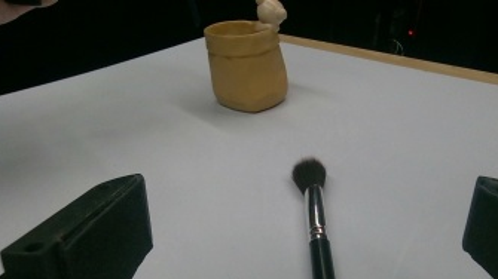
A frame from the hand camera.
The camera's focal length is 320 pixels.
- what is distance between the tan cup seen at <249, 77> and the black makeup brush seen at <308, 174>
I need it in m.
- 0.144 m
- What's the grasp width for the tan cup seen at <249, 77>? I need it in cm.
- 7.6 cm
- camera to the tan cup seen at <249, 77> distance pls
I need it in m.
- 0.321 m
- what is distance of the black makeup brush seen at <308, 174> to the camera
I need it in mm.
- 227 mm
